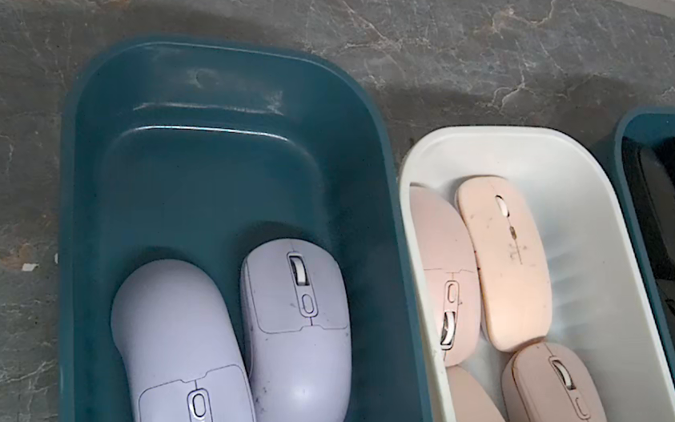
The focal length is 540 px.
Prompt: Please give distance of pixel column 597, row 304 from the teal plastic box @ column 243, row 70.
Response: About 26.3 centimeters, straight-line.

Prompt: So how far away from us is the teal plastic box @ column 243, row 70 in this picture?
Response: Around 29.6 centimeters.

Prompt: Depth reading at pixel column 597, row 304?
Response: I'd say 36.3 centimeters.

Prompt: Which is closer to the camera if you compare pixel column 9, row 408 and pixel column 512, row 93?
Response: Pixel column 9, row 408 is in front.

Prompt: What's the distance to pixel column 149, row 92 from the camera position?
Response: Close to 29.0 centimeters.

Prompt: Depth to pixel column 432, row 294, please.
Response: I'd say 31.8 centimeters.

Prompt: Tell me how far into the scene pixel column 503, row 341 sits, measured from the camera.
Response: I'd estimate 35.2 centimeters.

